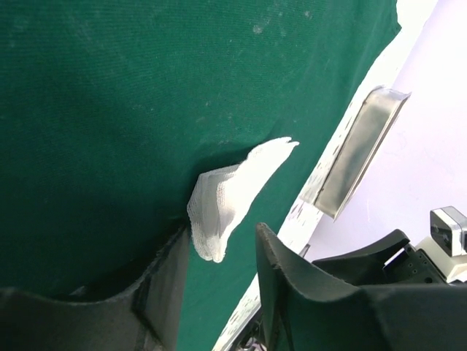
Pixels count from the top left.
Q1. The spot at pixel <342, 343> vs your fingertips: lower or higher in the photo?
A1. lower

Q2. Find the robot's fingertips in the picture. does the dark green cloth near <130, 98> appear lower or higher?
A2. higher

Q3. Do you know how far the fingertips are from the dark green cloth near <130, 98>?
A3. roughly 86 millimetres

